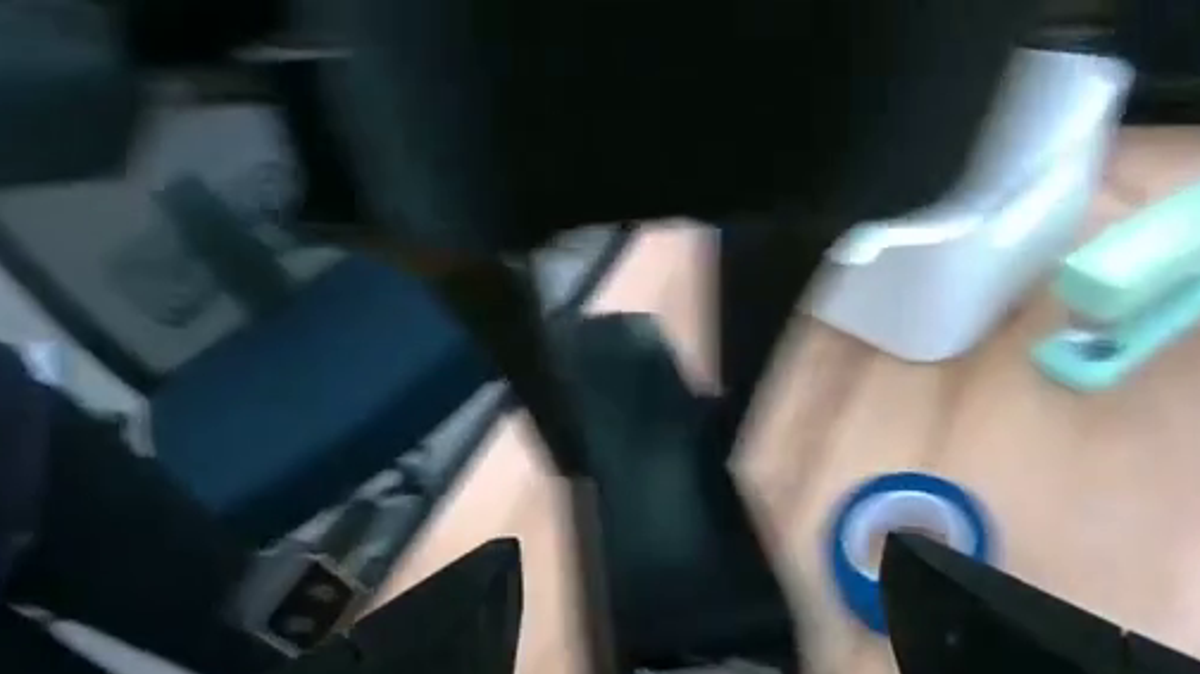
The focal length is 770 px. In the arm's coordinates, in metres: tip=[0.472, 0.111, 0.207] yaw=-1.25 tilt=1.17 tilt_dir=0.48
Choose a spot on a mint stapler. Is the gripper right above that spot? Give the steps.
Mint stapler: pixel (1179, 258)
Where the gripper would land: (700, 565)
Gap right in the image ≈ 0.168 m
Gap up in the image ≈ 0.196 m
Image right, in the arm's axes = (cos(yaw), sin(yaw)) = (cos(-1.25), sin(-1.25)) = (0.315, -0.949)
Image up, in the arm's axes = (-sin(yaw), cos(yaw)) = (0.949, 0.315)
Move = gap right · image right + gap up · image up = 0.168 · (0.315, -0.949) + 0.196 · (0.949, 0.315) = (0.239, -0.098) m
Target = tip + move = (0.472, 0.111) + (0.239, -0.098) = (0.711, 0.013) m
Distance to move = √(0.239² + (-0.098)²) = 0.258 m
Lined up (within 0.02 m)? 0.258 ≥ 0.02, so no
